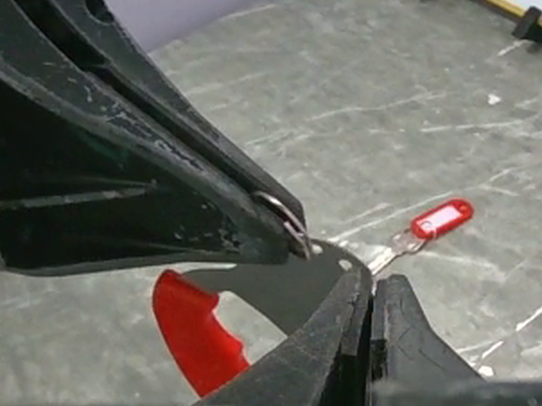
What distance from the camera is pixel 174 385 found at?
461mm

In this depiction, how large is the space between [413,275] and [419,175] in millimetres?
98

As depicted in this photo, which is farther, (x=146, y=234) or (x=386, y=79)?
(x=386, y=79)

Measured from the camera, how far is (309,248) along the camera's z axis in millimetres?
198

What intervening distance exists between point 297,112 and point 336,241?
0.541 feet

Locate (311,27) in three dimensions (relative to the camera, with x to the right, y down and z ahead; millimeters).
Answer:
(42, -179, 725)

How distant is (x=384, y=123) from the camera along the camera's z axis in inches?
23.15

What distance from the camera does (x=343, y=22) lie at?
71.7 cm

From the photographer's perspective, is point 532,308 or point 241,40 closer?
point 532,308

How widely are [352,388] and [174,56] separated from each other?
0.697m

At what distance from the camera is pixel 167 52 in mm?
761

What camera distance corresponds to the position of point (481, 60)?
613mm

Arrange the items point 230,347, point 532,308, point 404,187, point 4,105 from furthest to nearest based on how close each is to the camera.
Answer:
point 404,187 > point 532,308 > point 230,347 > point 4,105

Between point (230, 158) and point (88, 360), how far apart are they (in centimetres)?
34.0

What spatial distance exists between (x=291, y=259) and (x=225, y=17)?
62.6 centimetres

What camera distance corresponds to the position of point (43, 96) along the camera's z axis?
0.177 m

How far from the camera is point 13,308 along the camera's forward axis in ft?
1.809

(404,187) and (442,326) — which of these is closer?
(442,326)

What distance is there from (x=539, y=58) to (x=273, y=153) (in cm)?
24.8

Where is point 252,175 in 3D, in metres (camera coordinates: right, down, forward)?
(-0.005, -0.008, 0.196)

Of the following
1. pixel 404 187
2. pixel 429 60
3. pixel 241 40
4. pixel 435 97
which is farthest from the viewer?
pixel 241 40

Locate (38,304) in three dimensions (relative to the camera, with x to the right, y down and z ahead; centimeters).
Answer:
(-16.4, 7.3, 54.7)

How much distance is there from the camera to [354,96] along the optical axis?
62.4 centimetres
